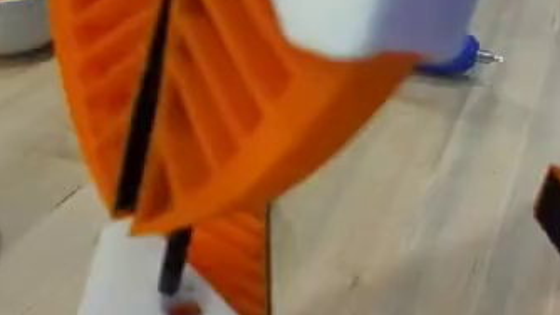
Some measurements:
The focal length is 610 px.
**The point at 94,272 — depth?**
137 mm.

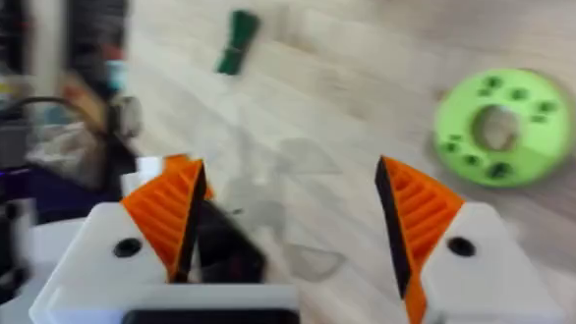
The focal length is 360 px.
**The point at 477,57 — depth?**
288 mm.

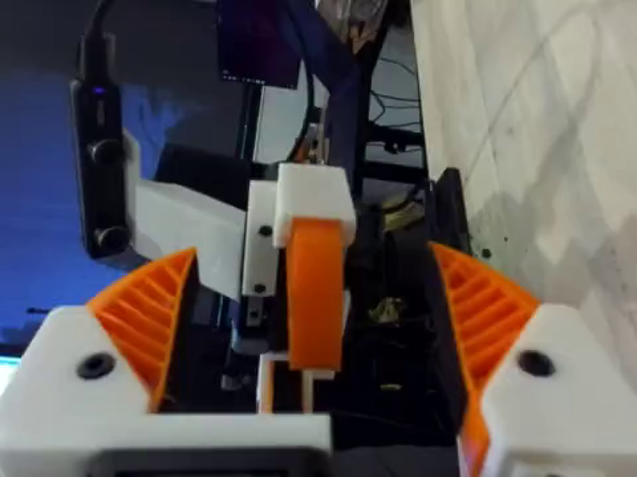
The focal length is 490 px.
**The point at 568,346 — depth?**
104 mm.

